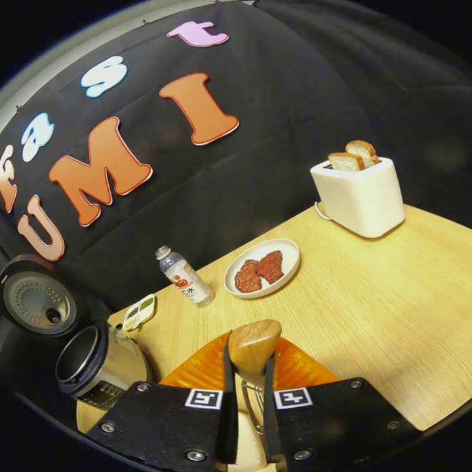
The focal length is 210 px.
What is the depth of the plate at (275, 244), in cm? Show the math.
True span ≈ 20.4 cm
Edge pixels: (225, 288), (298, 251)
Apparent span = √((298 - 225)² + (288 - 251)²) = 82 px
Distance from the camera = focal length · true span / apparent span = 210 · 20.4 / 82 = 52.2 cm
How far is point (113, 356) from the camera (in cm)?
26.3
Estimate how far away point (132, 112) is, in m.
0.468
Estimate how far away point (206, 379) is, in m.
0.081
